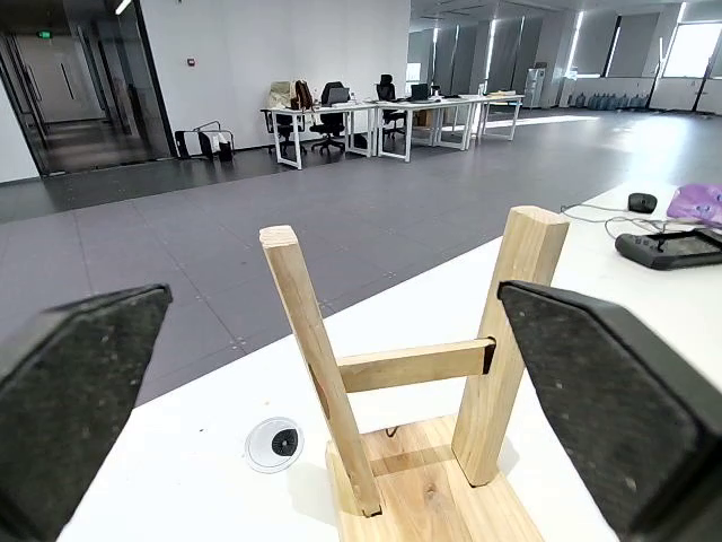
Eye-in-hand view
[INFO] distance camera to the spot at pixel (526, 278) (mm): 192
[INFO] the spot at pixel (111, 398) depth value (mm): 73
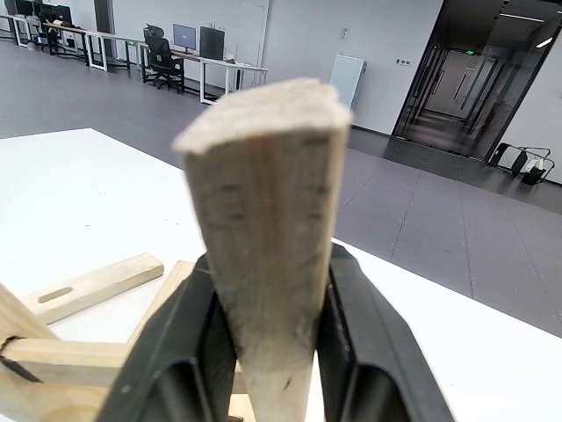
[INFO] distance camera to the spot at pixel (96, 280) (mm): 297
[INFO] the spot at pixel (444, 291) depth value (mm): 412
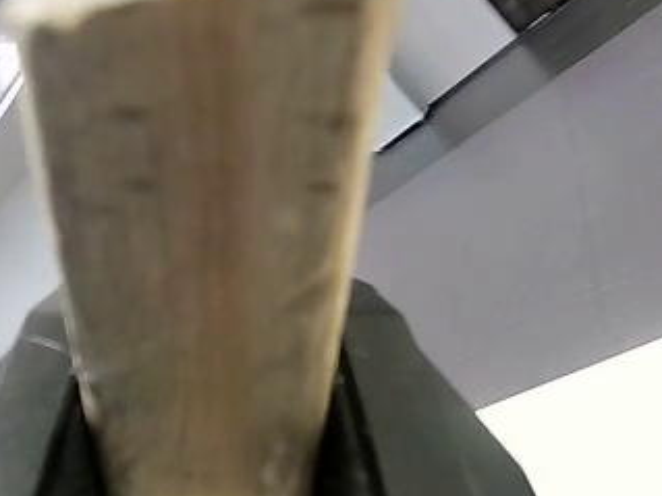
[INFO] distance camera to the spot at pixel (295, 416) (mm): 63
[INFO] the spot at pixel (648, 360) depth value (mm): 404
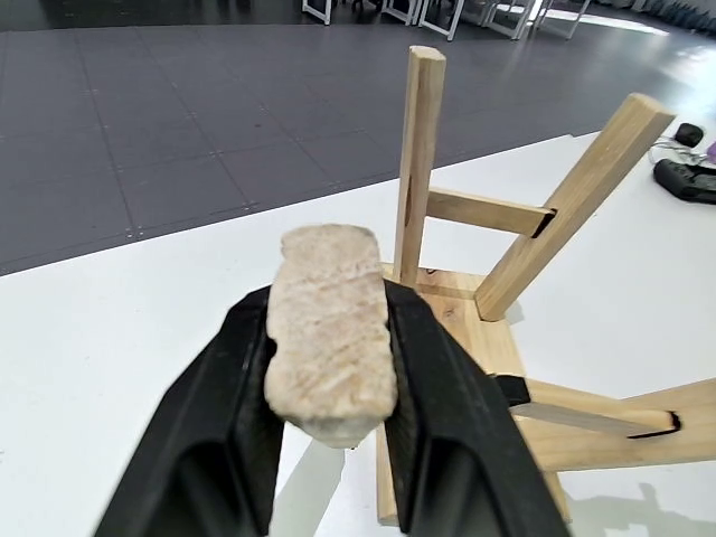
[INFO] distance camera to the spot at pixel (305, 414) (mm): 58
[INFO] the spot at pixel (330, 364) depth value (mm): 61
